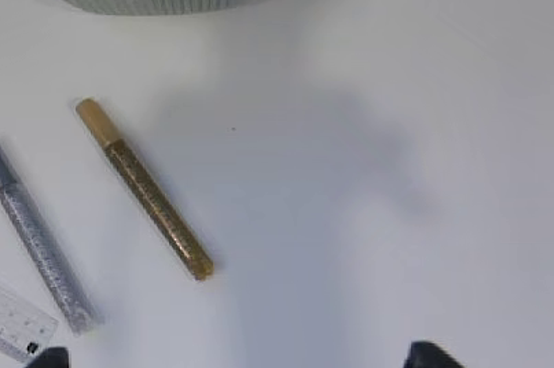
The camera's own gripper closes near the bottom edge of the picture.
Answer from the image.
- forward gap from the gripper tips along the approach axis to the gold stick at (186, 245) (metres): 0.253
- the gold stick lateral position vs fingertips (metres): left by 0.023
